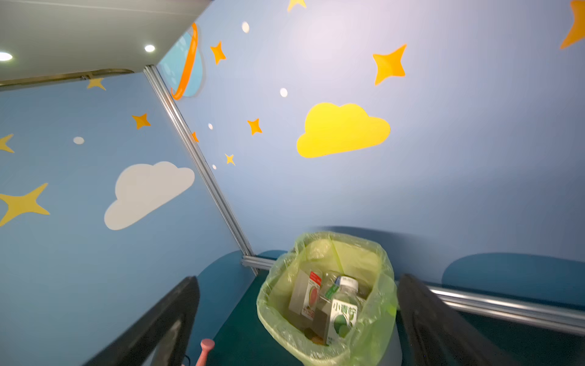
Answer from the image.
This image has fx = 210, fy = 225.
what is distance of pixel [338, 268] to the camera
roughly 578 millimetres

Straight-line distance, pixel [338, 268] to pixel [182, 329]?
roughly 558 millimetres

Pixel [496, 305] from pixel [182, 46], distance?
roughly 1028 millimetres

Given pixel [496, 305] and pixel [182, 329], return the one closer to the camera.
pixel [182, 329]

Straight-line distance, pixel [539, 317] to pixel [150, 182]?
roughly 1085 millimetres

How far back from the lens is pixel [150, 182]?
roughly 721 millimetres

